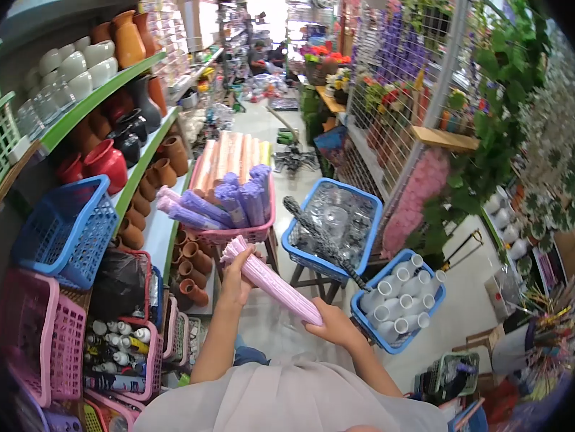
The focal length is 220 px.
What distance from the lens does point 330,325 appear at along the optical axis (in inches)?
16.05

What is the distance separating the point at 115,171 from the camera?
53.1 cm

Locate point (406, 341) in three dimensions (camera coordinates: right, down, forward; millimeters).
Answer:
(479, 497, 677)

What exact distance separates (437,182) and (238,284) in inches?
31.25

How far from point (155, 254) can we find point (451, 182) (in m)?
1.28

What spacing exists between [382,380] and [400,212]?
72.7cm

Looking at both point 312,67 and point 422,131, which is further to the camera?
point 312,67

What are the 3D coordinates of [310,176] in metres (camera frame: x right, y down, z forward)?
(0.227, -0.385, 2.108)

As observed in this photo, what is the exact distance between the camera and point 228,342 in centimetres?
36.7

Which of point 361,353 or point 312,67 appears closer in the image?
point 361,353

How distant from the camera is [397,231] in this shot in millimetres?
940

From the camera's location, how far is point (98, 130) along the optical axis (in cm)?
57.7

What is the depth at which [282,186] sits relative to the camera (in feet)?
6.96

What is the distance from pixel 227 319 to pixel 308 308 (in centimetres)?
16.5

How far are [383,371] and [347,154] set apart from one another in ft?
4.86

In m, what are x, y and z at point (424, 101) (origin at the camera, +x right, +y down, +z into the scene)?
(0.549, -0.450, 0.662)

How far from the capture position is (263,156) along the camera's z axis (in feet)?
2.75

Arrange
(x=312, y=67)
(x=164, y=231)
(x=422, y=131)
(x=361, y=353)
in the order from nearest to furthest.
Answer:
(x=361, y=353) → (x=422, y=131) → (x=164, y=231) → (x=312, y=67)

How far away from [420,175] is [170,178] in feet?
4.07

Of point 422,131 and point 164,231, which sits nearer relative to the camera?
point 422,131

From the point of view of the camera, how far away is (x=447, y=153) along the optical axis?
64.0 centimetres

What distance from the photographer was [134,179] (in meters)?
0.64

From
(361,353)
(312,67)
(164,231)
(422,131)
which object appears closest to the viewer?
(361,353)
